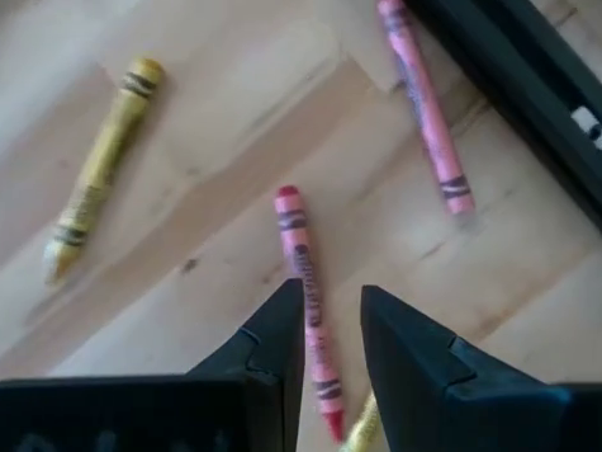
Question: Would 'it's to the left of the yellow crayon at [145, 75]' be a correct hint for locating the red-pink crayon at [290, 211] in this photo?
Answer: no

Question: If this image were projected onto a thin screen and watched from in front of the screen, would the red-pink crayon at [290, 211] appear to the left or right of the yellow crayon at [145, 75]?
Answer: right

